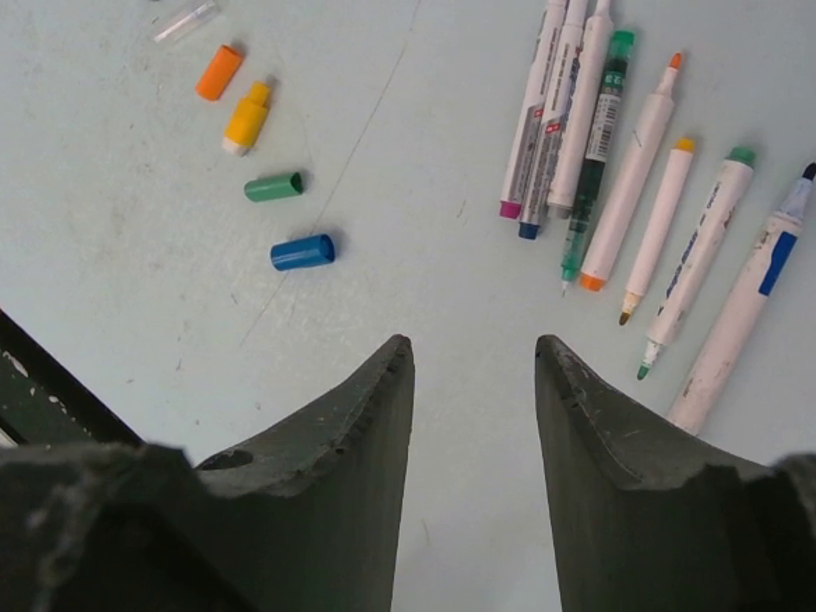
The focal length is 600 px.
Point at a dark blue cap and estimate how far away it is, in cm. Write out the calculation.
Location: (306, 252)
Edge pixels: (271, 259), (334, 247)
Size in pixels = √((334 - 271)² + (259 - 247)²) = 64 px
Physical size ≈ 3.5 cm
Distance from the camera = focal length · physical size / size in pixels = 600 · 3.5 / 64 = 32.8 cm
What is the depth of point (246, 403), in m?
0.347
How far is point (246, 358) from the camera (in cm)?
34.5
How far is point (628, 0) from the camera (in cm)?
27.5
